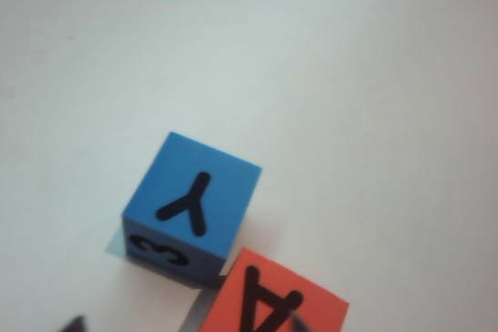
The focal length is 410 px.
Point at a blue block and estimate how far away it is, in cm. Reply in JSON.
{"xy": [183, 215], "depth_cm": 18.2}
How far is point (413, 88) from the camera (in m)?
0.32
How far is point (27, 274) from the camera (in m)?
0.21
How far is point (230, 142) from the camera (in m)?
0.27
